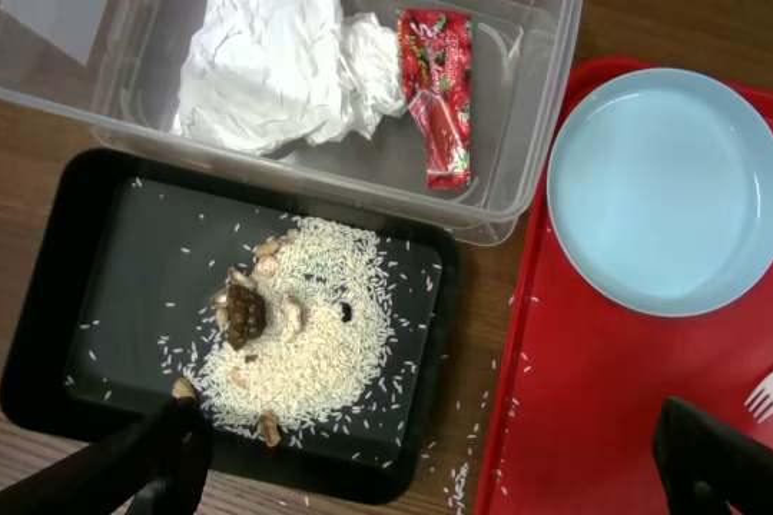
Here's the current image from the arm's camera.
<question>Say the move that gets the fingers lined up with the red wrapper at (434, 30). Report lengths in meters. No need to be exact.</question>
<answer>0.00m right, then 0.07m up</answer>
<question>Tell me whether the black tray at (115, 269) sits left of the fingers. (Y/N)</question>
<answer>Y</answer>
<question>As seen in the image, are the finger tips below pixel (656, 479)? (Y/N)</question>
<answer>N</answer>
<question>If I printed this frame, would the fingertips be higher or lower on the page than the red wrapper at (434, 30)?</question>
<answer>lower</answer>
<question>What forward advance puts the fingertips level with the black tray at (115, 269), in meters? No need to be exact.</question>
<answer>0.23m</answer>
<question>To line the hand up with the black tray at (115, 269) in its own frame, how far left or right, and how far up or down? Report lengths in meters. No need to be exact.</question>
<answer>0.23m left, then 0.08m down</answer>
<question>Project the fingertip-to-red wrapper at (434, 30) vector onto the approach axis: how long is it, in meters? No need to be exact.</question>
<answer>0.31m</answer>
